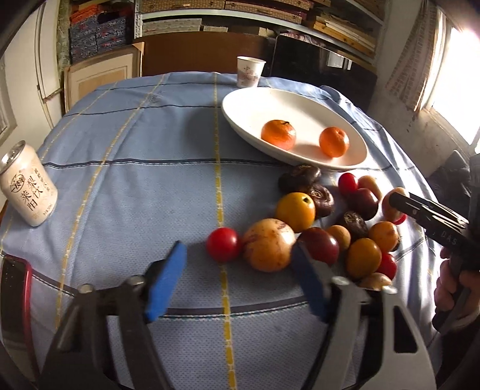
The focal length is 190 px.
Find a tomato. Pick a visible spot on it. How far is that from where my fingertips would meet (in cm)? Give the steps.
Where the fingertips would meet: at (236, 246), depth ≈ 13.1 cm
Tomato: at (223, 243), depth ≈ 13.4 cm
Ahead = object depth − fingertip depth = 13.4 − 13.1 = 0.3 cm
Right of the fingertips ≈ -1.0 cm
Down from the fingertips ≈ -0.1 cm
Straight-line distance = √(ahead² + right² + down²) = √(0.3² + (-1.0)² + (-0.1)²) = 1.0 cm
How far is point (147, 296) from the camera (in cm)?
6.4
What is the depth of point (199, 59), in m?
0.940
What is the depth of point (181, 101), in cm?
32.4
